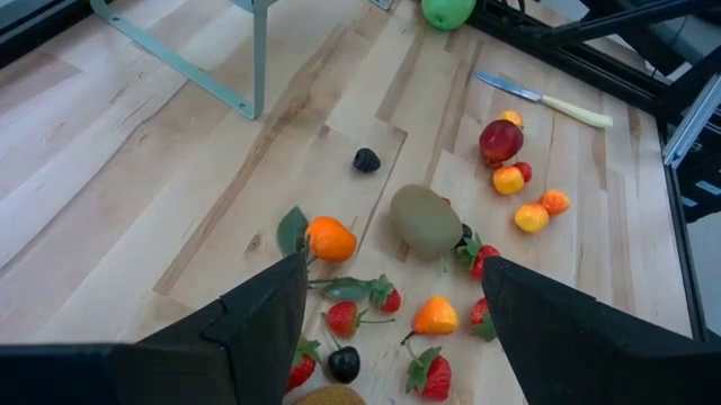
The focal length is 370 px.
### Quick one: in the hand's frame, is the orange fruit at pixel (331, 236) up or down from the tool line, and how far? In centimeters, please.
6.5 cm down

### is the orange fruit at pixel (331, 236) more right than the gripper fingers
Nope

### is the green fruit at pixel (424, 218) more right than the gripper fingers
Yep

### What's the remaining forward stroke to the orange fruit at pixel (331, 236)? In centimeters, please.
16.5 cm

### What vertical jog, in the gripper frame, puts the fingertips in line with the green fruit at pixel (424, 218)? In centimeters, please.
6.4 cm down

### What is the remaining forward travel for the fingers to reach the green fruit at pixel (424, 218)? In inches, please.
7.9 in

